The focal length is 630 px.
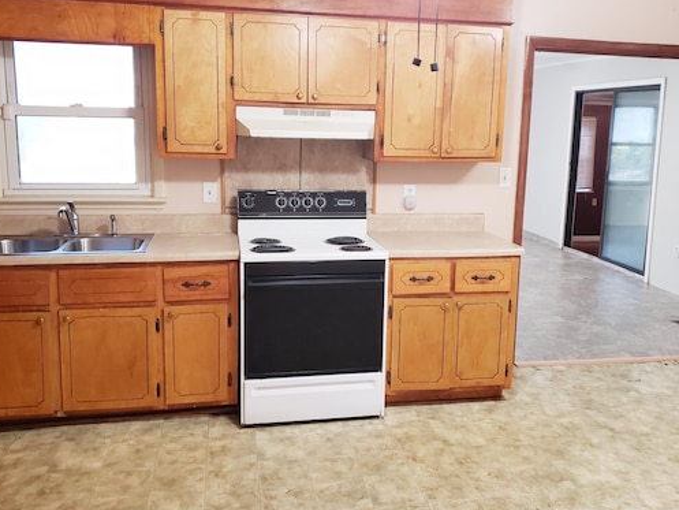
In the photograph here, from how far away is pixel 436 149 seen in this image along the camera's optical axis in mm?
3331

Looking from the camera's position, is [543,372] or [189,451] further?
[543,372]

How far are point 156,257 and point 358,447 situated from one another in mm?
1271

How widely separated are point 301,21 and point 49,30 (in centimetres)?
117

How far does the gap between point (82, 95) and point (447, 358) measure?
93.5 inches

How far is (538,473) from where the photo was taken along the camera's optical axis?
106 inches

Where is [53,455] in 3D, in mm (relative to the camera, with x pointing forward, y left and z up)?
(2791, 1242, -872)

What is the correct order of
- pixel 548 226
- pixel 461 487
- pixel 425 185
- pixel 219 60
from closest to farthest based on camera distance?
pixel 461 487 < pixel 219 60 < pixel 425 185 < pixel 548 226

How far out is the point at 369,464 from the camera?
2766mm

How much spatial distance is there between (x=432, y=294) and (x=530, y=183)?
5.71 meters

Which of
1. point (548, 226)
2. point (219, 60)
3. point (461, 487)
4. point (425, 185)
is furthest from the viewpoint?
point (548, 226)

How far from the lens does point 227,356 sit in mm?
3087

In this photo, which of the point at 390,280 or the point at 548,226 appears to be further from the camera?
the point at 548,226

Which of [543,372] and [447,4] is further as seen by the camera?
[543,372]

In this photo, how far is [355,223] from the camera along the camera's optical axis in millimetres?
3495

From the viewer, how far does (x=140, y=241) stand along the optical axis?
10.8 ft

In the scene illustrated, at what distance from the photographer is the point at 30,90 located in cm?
330

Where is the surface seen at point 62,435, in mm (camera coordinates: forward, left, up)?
(2971, 1285, -834)

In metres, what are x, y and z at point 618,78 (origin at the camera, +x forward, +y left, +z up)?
(6.47, -2.91, 1.84)

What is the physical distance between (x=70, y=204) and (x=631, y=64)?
550 centimetres

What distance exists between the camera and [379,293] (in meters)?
3.08

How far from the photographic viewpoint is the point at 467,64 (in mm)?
3270

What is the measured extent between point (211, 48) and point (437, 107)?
1190mm
